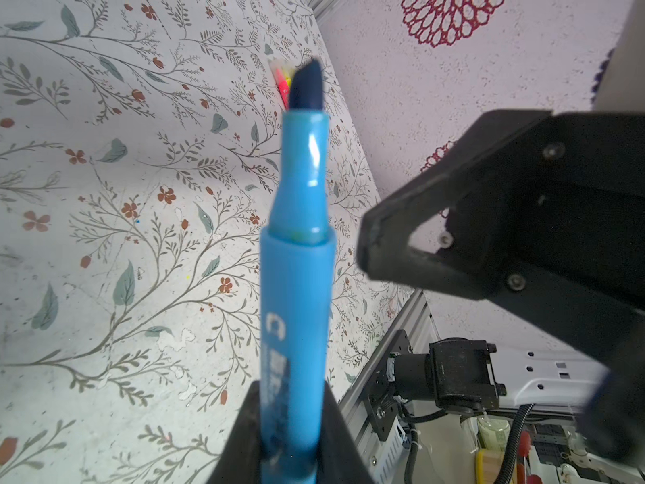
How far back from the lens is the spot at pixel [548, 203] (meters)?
Somewhere near 0.110 meters.
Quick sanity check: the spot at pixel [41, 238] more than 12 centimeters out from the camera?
Yes
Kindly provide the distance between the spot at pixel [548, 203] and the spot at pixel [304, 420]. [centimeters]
approx 11.2 centimeters
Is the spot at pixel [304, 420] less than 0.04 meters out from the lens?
No
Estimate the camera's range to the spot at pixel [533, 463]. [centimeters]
Depth: 106.9 centimeters.
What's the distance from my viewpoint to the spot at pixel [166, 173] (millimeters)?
The depth is 239 millimeters.
